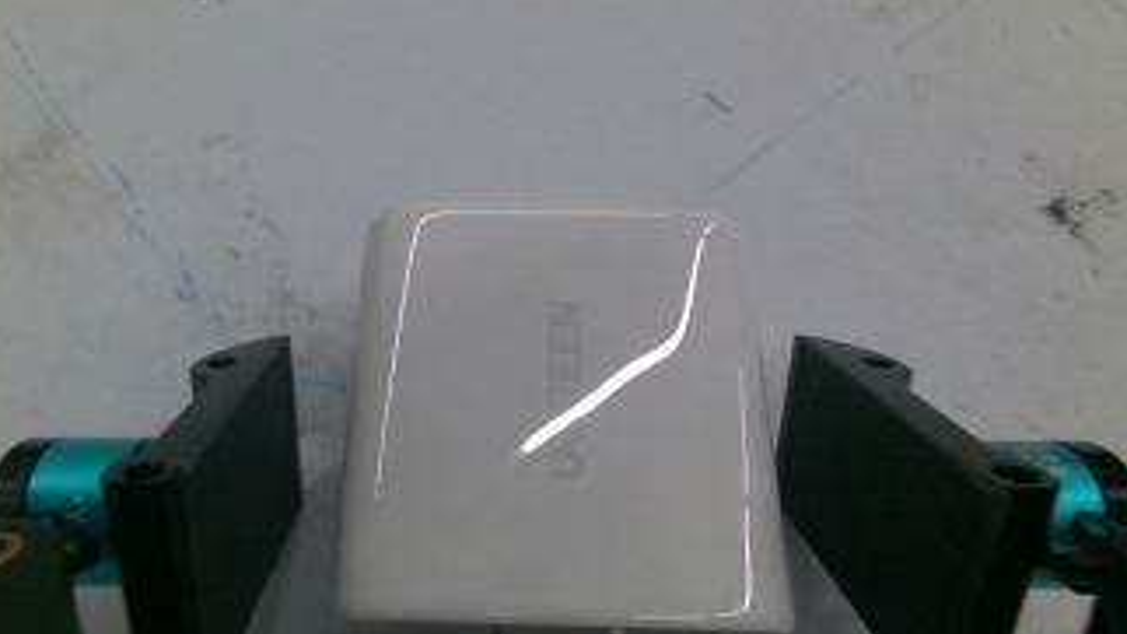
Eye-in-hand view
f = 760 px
**I need the width of the charger block.**
Close to 43 mm.

**What's the camera depth reading for the charger block?**
It's 78 mm away.

